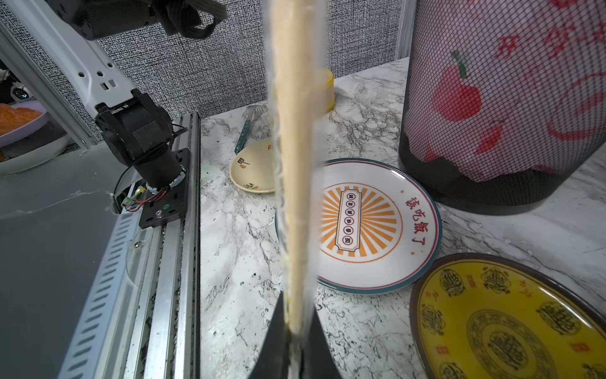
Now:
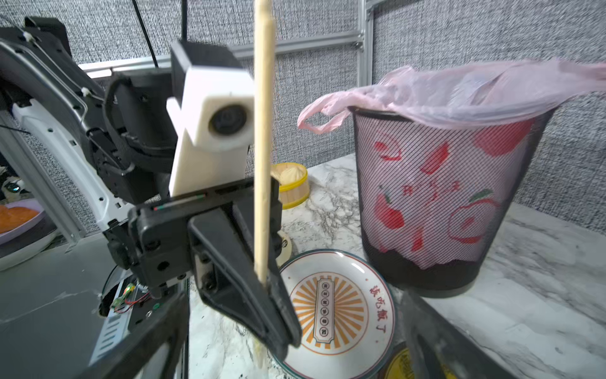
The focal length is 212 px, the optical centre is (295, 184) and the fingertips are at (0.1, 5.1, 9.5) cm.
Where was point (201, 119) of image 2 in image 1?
out of view
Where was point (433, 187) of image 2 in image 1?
[558, 35]
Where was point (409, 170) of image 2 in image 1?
[521, 4]
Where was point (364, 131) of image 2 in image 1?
out of view
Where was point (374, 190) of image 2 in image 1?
[441, 61]
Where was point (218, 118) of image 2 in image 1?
out of view
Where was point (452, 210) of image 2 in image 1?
[575, 80]
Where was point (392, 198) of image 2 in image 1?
[471, 68]
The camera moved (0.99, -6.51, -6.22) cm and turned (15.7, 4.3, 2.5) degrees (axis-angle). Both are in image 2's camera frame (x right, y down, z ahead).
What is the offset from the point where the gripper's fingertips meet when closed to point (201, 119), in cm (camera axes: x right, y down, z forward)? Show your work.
Same point in image 1: out of view, so can't triangulate
Depth ≈ 9.2 cm
Right of the camera ≈ -4.1 cm
Down from the camera ≈ -2.6 cm
From the fingertips = (right, down, depth) − fingertips = (-4.1, -2.6, 9.2) − (0.1, 5.1, 9.5) = (-4.2, -7.7, -0.3) cm
Between the fingers? no
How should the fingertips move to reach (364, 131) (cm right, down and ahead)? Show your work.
Same point in image 1: out of view, so can't triangulate
Depth ≈ 28.6 cm
Right of the camera ≈ 9.3 cm
Down from the camera ≈ -6.6 cm
From the fingertips = (right, down, depth) − fingertips = (9.3, -6.6, 28.6) − (0.1, 5.1, 9.5) = (9.2, -11.7, 19.1) cm
Between the fingers? no
